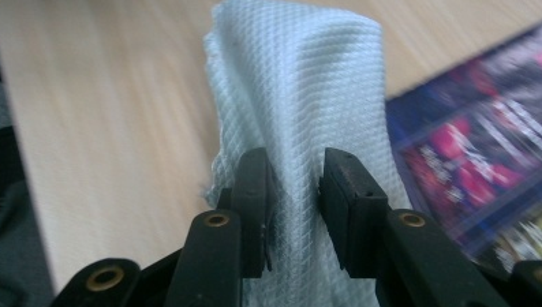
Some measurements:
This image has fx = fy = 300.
Input: The surface at <165, 124> vs the surface at <326, 68>: is the first one farther from the camera? Yes or no?
Output: Yes
Input: How much is the distance from the surface at <165, 124> to the surface at <210, 62> in centimetres? Just the number.
Output: 4.7
Input: Range to the surface at <49, 194> in centimetres? Just the number.
Output: 11.6
Input: Measure how far the surface at <49, 194> and the surface at <326, 68> are from each other. I need it in centimetres. Just the number.
Output: 11.5
Input: What's the camera depth reading for the surface at <299, 270> in centimetres? Just the number.
Output: 7.9
Input: Tell me the distance from the viewpoint to the surface at <210, 62>. I need it in centimetres. Just the number.
Output: 9.8
Input: At what distance from the camera does the surface at <174, 172> appear in centimetres? Just the number.
Output: 12.5
